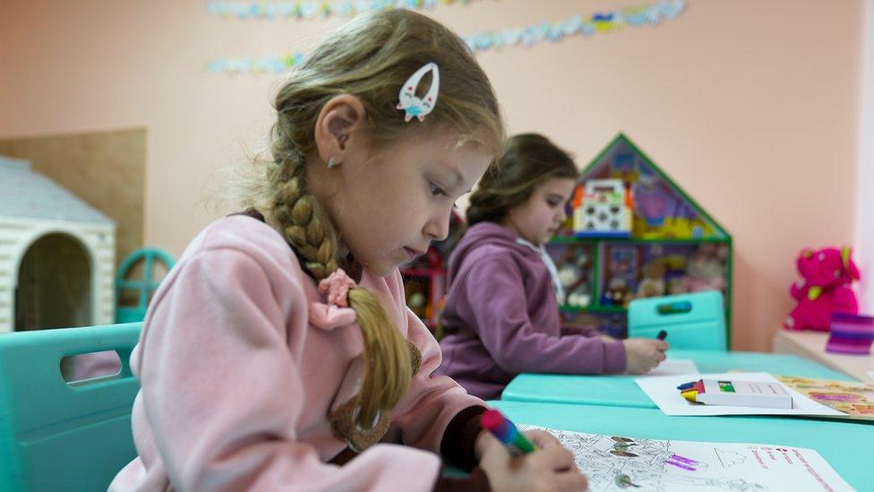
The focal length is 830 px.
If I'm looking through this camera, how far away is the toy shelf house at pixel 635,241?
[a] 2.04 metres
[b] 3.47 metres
[b] 3.47 metres
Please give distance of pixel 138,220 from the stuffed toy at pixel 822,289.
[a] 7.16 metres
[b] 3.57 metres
[b] 3.57 metres
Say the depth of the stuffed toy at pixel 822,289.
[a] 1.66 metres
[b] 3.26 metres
[b] 3.26 metres
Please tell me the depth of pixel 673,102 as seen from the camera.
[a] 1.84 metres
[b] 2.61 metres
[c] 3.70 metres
[c] 3.70 metres
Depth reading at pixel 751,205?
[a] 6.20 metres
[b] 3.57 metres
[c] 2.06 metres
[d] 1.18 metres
[b] 3.57 metres
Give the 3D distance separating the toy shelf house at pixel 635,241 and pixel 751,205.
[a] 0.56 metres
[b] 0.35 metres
[a] 0.56 metres
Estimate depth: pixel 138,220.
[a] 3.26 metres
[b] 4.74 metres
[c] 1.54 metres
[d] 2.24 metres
[b] 4.74 metres
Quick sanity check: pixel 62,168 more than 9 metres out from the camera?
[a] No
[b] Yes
[a] No
